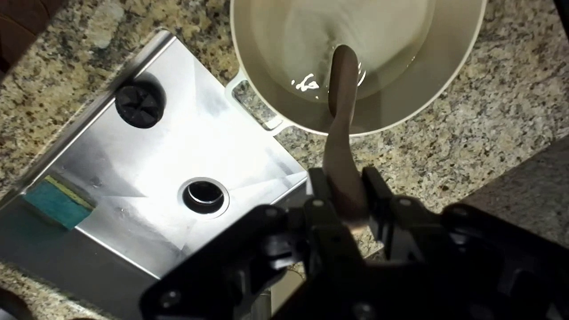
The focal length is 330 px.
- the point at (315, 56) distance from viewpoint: 424 millimeters
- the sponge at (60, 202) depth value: 680 millimeters
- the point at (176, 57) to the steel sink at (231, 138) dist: 180 millimeters
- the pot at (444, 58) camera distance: 363 millimeters
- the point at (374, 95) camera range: 429 millimeters
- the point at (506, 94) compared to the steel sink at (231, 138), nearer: the point at (506, 94)
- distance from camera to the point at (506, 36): 438 millimeters
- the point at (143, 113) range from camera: 598 millimeters
